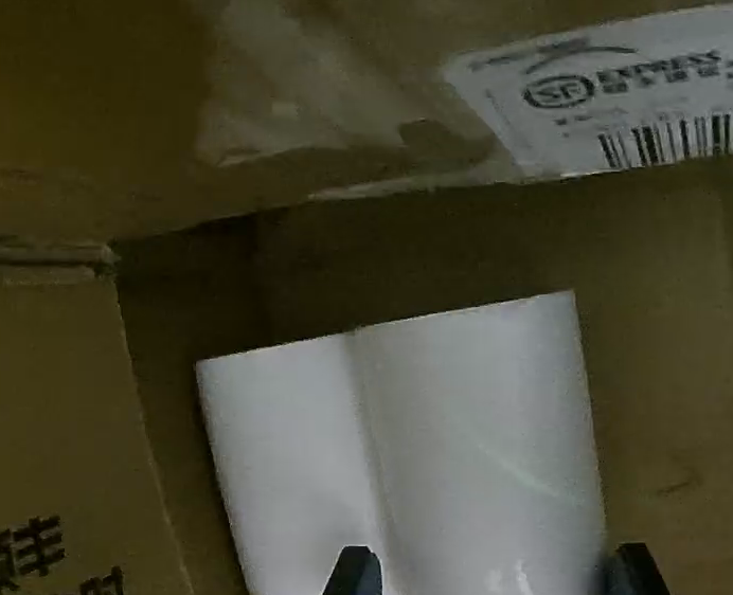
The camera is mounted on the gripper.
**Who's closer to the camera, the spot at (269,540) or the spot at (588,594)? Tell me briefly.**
The spot at (588,594), by the look of it.

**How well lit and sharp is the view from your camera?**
The view is dim and rather soft and grainy.

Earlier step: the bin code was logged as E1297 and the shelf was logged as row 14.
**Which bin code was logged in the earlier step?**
The bin code logged was E1297.

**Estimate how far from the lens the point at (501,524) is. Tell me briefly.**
The point at (501,524) sits about 0.103 meters away.

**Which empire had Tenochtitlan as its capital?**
The Aztec Empire

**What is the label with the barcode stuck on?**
A brown cardboard surface

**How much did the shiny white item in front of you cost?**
I can't tell what it cost from the photo.

